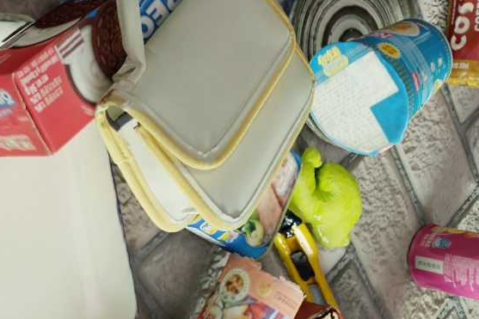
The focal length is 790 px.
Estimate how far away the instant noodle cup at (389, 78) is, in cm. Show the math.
Opposite edges: (309, 66), (452, 66)
True size ≈ 12.1 cm
Size in the image = 452 - 309 = 143 px
Depth = focal length × true size / size in the image = 790 × 12.1 / 143 = 66.8 cm
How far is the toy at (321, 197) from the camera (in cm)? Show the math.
Opposite edges: (317, 149), (317, 243)
True size ≈ 8.4 cm
Size in the image = 243 - 149 = 94 px
Depth = focal length × true size / size in the image = 790 × 8.4 / 94 = 70.6 cm
